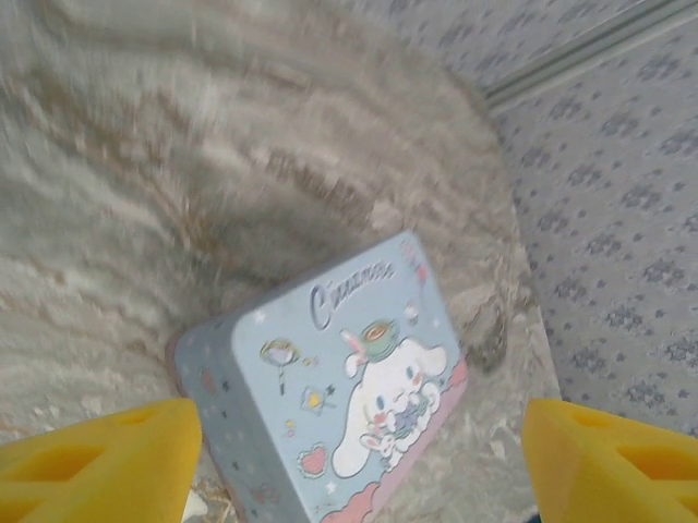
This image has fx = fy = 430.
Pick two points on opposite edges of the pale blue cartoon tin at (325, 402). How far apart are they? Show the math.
Actual size ≈ 18.4 cm
Edges: (212, 455), (458, 342)
Size in pixels = √((458 − 212)² + (455 − 342)²) = 271 px
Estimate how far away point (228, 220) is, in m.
0.291
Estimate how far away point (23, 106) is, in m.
0.217
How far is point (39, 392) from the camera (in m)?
0.195
